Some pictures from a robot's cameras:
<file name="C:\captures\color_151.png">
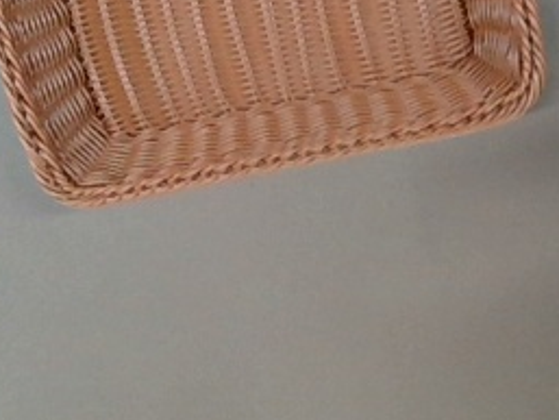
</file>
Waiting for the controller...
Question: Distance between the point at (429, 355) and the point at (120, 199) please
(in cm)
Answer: The direct distance between the point at (429, 355) and the point at (120, 199) works out to 26.3 cm.

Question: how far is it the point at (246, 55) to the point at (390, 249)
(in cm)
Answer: Between the point at (246, 55) and the point at (390, 249), the distance is 17.8 cm.

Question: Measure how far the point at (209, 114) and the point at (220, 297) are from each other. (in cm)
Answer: The real-world distance between the point at (209, 114) and the point at (220, 297) is approximately 14.0 cm.

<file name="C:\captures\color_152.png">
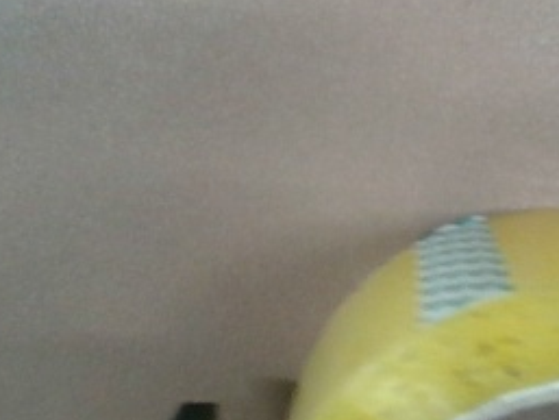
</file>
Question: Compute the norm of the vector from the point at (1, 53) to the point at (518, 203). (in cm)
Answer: The 3D distance between the point at (1, 53) and the point at (518, 203) comes to 10.4 cm.

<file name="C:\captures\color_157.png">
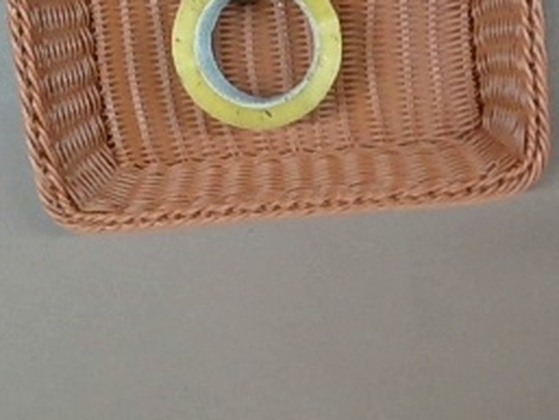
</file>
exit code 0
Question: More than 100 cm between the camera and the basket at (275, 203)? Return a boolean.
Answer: false

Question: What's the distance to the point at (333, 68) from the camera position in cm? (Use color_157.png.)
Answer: The point at (333, 68) lies at roughly 55.0 cm from the camera.

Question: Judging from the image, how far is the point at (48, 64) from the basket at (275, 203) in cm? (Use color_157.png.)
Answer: A string stretched from the point at (48, 64) to the basket at (275, 203) would measure 18.0 cm.

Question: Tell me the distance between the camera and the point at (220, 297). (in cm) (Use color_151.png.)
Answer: Relative to the camera, the point at (220, 297) sits at a depth of 65.0 cm.

